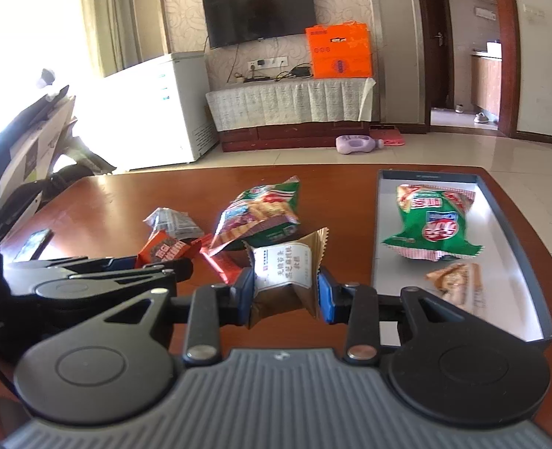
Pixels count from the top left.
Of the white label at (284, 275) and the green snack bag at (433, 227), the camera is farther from the green snack bag.
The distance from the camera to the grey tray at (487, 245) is 271 millimeters.
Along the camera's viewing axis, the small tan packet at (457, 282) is 195 millimeters out.
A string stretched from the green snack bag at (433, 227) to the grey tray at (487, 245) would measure 117 millimeters.
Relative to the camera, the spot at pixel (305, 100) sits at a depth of 1774 millimeters.
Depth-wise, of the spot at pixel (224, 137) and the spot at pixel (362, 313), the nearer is the spot at pixel (362, 313).
